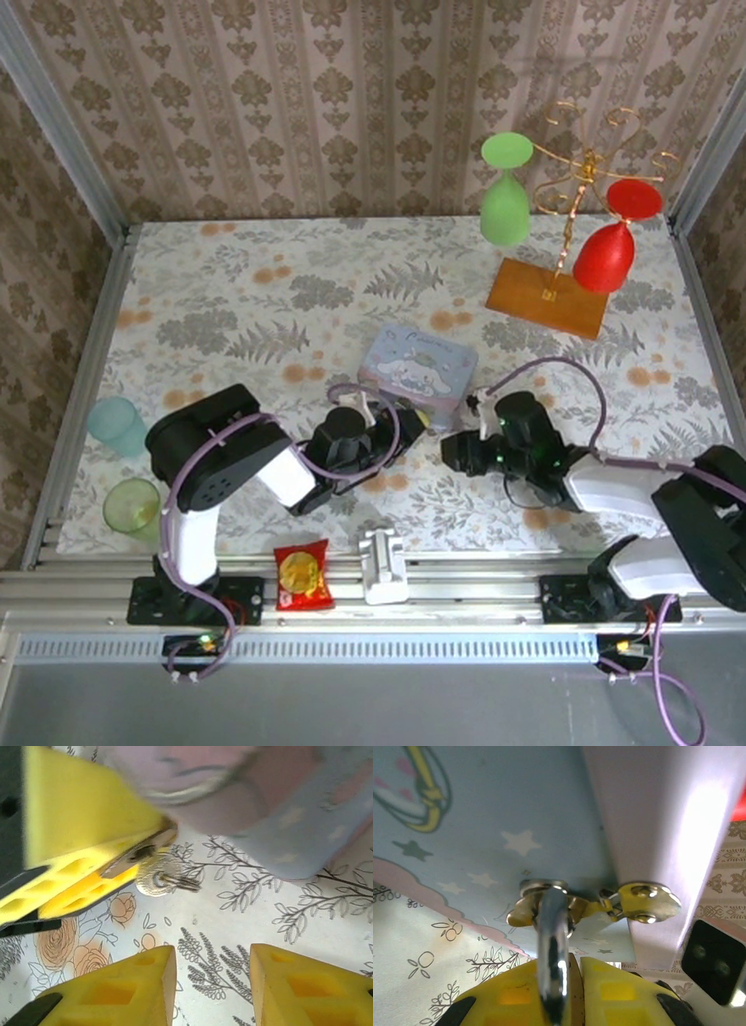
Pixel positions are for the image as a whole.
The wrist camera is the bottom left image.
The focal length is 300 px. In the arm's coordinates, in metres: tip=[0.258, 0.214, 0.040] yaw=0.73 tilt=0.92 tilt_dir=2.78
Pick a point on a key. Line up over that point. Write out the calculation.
Key: pixel (157, 877)
Spot straight below the gripper: (249, 957)
Offset right in the picture ≈ -0.019 m
Offset up in the picture ≈ 0.027 m
Picture right, in the arm's axes = (cos(yaw), sin(yaw)) = (cos(0.73), sin(0.73)) = (0.745, 0.667)
Picture up, in the arm's axes = (-sin(yaw), cos(yaw)) = (-0.667, 0.745)
Move = offset right × picture right + offset up × picture up = -0.019 × (0.745, 0.667) + 0.027 × (-0.667, 0.745) = (-0.032, 0.007) m
New position = tip + move = (0.258, 0.214) + (-0.032, 0.007) = (0.226, 0.221) m
Distance to move = √((-0.032)² + 0.007²) = 0.033 m
Lined up before moving (within 0.02 m)? 0.033 ≥ 0.02, so no
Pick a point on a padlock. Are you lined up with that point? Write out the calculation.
Padlock: pixel (145, 850)
Spot straight below the gripper: (249, 957)
Offset right in the picture ≈ -0.016 m
Offset up in the picture ≈ 0.035 m
Picture right, in the arm's axes = (cos(yaw), sin(yaw)) = (cos(0.73), sin(0.73)) = (0.745, 0.667)
Picture up, in the arm's axes = (-sin(yaw), cos(yaw)) = (-0.667, 0.745)
Move = offset right × picture right + offset up × picture up = -0.016 × (0.745, 0.667) + 0.035 × (-0.667, 0.745) = (-0.035, 0.015) m
New position = tip + move = (0.258, 0.214) + (-0.035, 0.015) = (0.223, 0.229) m
Distance to move = √((-0.035)² + 0.015²) = 0.038 m
Lined up (within 0.02 m)? 0.038 ≥ 0.02, so no
